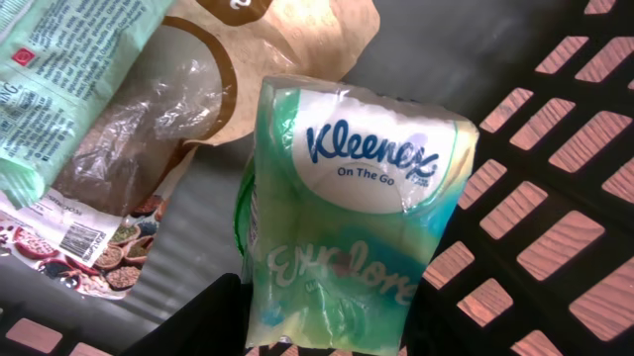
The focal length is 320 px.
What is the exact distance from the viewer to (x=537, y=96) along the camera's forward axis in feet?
0.465

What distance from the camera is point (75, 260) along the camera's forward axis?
0.526 ft

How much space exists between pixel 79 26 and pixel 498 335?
0.171 meters

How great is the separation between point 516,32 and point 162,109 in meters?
0.175

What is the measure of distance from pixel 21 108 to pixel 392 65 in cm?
15.6

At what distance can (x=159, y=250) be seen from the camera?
0.204 m

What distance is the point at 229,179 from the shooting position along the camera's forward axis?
0.620 ft

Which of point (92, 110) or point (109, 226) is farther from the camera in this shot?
point (109, 226)

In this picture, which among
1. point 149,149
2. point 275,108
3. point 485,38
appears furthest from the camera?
point 485,38

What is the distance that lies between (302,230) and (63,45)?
10.6cm

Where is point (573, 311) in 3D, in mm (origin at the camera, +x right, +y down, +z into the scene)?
(72, 38, 90)

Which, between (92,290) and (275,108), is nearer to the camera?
(275,108)

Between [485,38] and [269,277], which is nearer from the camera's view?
[269,277]

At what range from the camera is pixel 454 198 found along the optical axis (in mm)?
72

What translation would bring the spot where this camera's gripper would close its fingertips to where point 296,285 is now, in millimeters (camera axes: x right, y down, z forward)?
(-4, -8, -17)

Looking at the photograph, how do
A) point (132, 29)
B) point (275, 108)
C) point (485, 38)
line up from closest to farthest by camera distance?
point (275, 108)
point (132, 29)
point (485, 38)

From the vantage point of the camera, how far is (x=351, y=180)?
0.225ft

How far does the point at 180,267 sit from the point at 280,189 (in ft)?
0.565

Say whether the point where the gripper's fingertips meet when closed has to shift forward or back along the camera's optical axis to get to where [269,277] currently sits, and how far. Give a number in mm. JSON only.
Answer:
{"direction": "back", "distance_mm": 19}

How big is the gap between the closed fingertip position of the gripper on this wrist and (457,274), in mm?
64

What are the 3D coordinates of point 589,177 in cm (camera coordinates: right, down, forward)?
(9.0, 0.0, 10.6)

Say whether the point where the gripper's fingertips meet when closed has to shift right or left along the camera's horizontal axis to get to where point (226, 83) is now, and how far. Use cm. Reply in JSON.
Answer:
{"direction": "left", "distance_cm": 3.8}

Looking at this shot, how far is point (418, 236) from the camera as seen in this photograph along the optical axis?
0.074 metres

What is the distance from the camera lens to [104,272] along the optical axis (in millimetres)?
168

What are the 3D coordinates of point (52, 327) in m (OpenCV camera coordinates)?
(-0.166, 0.093, 0.199)

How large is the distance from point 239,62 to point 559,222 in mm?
133

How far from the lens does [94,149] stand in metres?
0.128
